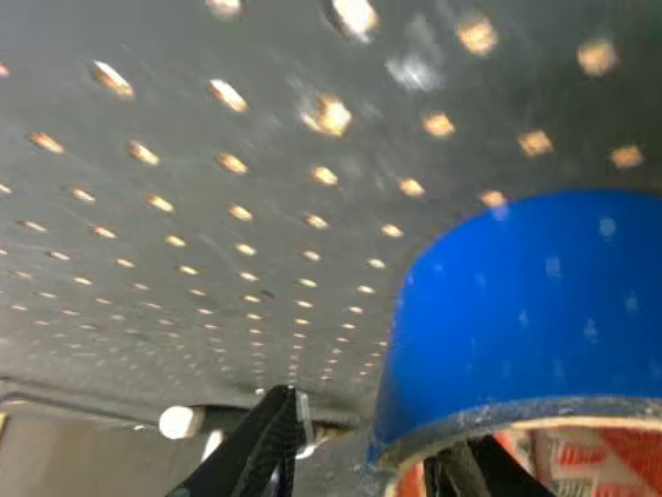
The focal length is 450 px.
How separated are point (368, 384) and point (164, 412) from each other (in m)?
0.314

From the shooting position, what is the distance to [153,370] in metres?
0.335

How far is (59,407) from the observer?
563mm

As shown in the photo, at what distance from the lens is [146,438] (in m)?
0.585

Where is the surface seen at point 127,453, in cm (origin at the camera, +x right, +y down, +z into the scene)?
(-26.5, 26.8, 60.0)

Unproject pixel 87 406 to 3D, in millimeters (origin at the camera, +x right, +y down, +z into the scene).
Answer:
(-278, 181, 529)

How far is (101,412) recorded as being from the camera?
541mm

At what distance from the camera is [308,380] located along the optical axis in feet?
0.934

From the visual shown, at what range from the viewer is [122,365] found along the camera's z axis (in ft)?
1.112

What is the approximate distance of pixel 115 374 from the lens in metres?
0.381

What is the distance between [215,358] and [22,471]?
2.400ft

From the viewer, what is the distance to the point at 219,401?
15.81 inches

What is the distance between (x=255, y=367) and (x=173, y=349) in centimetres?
5.0

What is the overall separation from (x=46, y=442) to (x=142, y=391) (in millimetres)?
497
